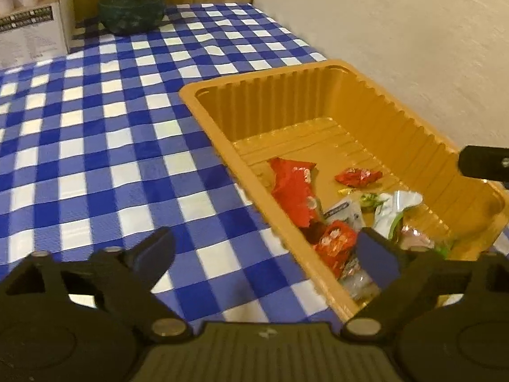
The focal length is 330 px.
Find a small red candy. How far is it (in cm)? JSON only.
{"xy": [358, 176], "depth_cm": 31.9}
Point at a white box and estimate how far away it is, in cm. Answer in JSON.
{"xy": [28, 2], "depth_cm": 36.2}
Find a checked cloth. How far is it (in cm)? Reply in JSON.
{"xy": [53, 145], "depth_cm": 30.9}
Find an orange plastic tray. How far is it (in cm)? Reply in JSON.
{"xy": [394, 130], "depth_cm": 34.2}
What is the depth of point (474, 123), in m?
0.334
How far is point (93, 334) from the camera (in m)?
0.052
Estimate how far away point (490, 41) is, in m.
0.290
